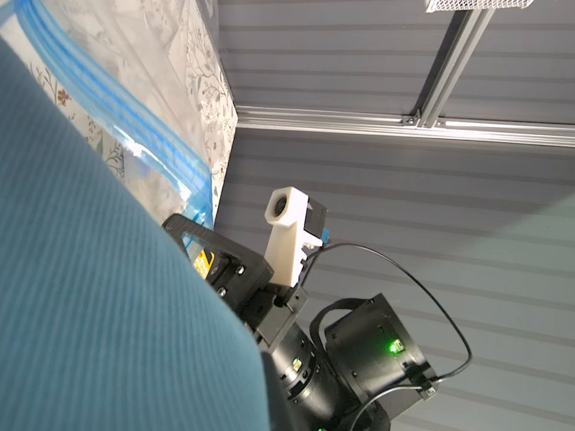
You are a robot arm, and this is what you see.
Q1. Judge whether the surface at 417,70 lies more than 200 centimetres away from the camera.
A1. Nope

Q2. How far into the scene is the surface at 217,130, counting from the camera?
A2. About 68.1 centimetres

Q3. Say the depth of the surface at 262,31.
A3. About 61.5 centimetres

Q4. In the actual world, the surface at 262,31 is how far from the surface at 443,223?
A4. About 53.0 centimetres

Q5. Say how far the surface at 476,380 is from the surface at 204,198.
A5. About 64.3 centimetres

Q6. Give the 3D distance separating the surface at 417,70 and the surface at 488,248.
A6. About 36.2 centimetres

